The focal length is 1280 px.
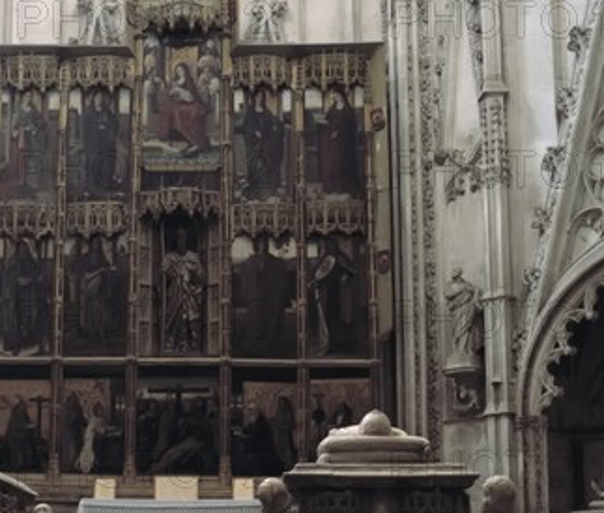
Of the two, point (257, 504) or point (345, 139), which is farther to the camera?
point (345, 139)

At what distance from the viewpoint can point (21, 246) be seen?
661 inches

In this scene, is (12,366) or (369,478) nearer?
(369,478)

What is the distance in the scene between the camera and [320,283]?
16936 mm

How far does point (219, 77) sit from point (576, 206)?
17.3ft

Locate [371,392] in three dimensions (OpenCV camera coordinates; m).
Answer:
(0.88, 1.74, 16.44)

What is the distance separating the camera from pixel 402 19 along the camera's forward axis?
60.3 ft

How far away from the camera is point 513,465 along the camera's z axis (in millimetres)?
14925

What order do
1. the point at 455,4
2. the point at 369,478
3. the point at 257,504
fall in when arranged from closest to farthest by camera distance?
1. the point at 369,478
2. the point at 257,504
3. the point at 455,4

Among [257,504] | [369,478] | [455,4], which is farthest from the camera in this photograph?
[455,4]

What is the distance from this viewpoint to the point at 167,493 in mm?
15847

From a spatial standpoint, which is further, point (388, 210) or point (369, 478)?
point (388, 210)

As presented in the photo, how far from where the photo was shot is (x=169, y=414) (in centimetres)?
1653

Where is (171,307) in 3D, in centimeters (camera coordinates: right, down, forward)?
(-173, 68, 1687)

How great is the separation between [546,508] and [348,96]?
20.2ft

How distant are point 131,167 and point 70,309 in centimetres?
211

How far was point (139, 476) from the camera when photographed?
16.1 meters

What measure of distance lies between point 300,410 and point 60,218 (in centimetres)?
406

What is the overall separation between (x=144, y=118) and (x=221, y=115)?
41.5 inches

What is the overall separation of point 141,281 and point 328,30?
191 inches

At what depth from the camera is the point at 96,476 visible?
16.0 meters

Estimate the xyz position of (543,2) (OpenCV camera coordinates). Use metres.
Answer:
(2.96, -3.11, 16.27)

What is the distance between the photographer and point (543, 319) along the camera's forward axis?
15.1 metres
